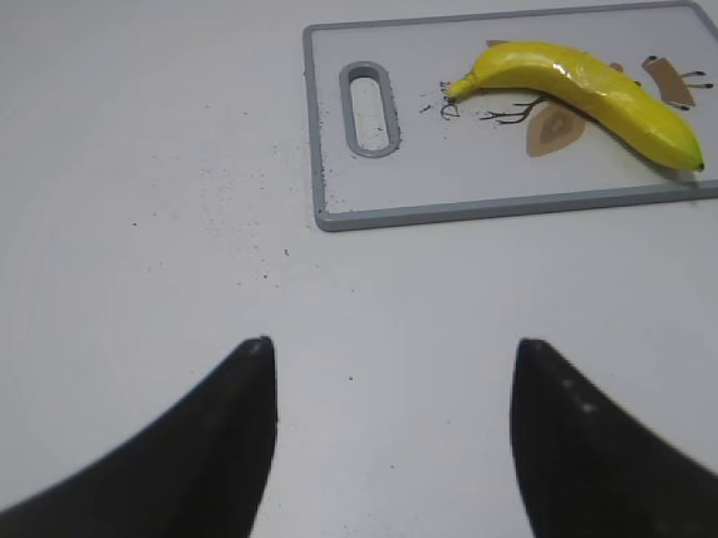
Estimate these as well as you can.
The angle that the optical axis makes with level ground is 56 degrees.
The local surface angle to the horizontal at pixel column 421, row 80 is 0 degrees.
